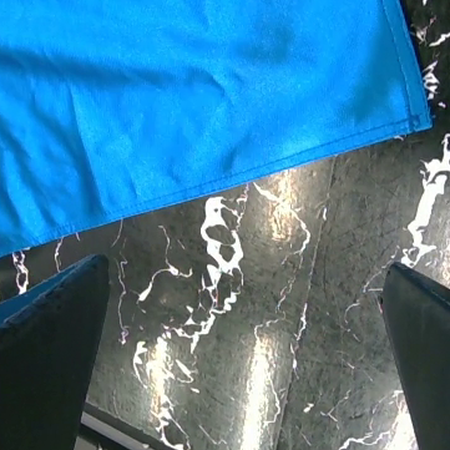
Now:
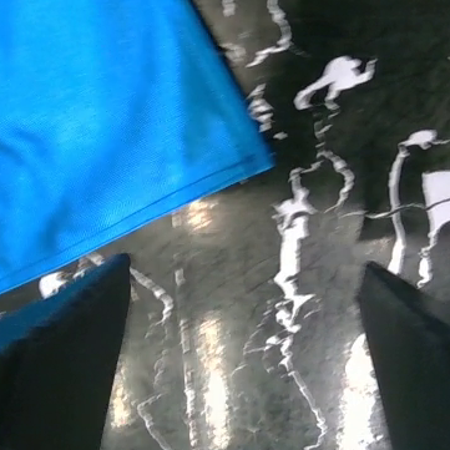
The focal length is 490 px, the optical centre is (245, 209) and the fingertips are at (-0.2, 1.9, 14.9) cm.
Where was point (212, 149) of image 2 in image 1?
[385, 106]
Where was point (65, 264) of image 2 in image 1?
[233, 188]
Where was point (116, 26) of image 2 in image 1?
[332, 1]
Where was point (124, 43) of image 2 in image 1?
[335, 14]
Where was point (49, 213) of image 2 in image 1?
[233, 142]
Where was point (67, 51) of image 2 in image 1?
[287, 15]
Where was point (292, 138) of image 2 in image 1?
out of view
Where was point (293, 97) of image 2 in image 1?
out of view
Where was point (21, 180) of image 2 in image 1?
[218, 112]
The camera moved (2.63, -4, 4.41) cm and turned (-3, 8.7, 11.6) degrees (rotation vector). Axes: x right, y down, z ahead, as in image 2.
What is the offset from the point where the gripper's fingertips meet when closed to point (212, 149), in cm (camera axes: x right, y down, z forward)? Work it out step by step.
In image 1: (385, 106)
Lens distortion: small
Without the rotation = (385, 106) rotated by (3, -8.7, -11.6) degrees = (284, 64)
Disparity in y = 64 − 149 = -85 px
Pixels from centre = 64 − 209 = -145 px
Depth = (focal length × move down − pixels from centre × move ahead) ÷ disparity = (490 × (-4) − (-145) × 4.41) ÷ (-85) = (-1960 − (-639.45)) ÷ (-85) = -1320.55 ÷ (-85) = 15.5 cm
Right of the camera = (x − centre x) × depth ÷ focal length = (212 − 245) × 15.5 ÷ 490 = -1.0 cm
Down from the camera = (y − centre y) × depth ÷ focal length = (149 − 209) × 15.5 ÷ 490 = -1.9 cm
From the fingertips = (right, down, depth) − fingertips = (-1.0, -1.9, 15.5) − (-0.2, 1.9, 14.9) = (-0.8, -3.8, 0.6) cm
Between the fingers? no
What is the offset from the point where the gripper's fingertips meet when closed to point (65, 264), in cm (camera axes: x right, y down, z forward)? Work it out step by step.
In image 1: (233, 188)
Lens distortion: small
Without the rotation = (233, 188) rotated by (3, -8.7, -11.6) degrees = (151, 172)
Disparity in y = 172 − 264 = -92 px
Pixels from centre = 172 − 209 = -37 px
Depth = (focal length × move down − pixels from centre × move ahead) ÷ disparity = (490 × (-4) − (-37) × 4.41) ÷ (-92) = (-1960 − (-163.17)) ÷ (-92) = -1796.83 ÷ (-92) = 19.5 cm
Right of the camera = (x − centre x) × depth ÷ focal length = (65 − 245) × 19.5 ÷ 490 = -7.2 cm
Down from the camera = (y − centre y) × depth ÷ focal length = (264 − 209) × 19.5 ÷ 490 = 2.2 cm
From the fingertips = (right, down, depth) − fingertips = (-7.2, 2.2, 19.5) − (-0.2, 1.9, 14.9) = (-7.0, 0.3, 4.6) cm
Between the fingers? no
